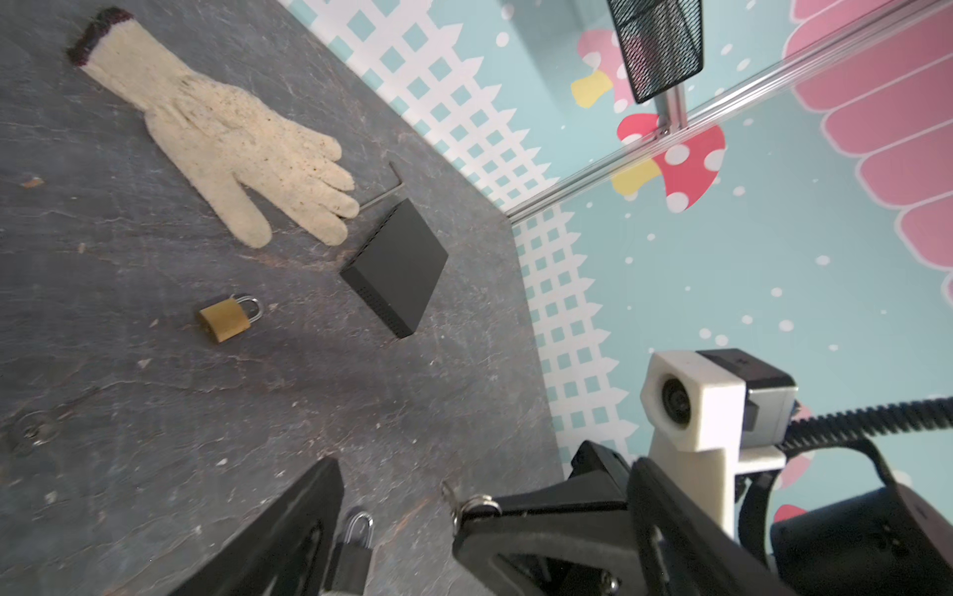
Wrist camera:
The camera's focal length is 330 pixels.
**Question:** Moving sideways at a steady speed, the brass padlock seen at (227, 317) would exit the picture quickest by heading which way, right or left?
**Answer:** left

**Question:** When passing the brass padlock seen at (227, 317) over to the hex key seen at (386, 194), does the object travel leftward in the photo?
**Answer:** no

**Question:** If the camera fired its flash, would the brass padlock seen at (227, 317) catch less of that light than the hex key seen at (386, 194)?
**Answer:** no

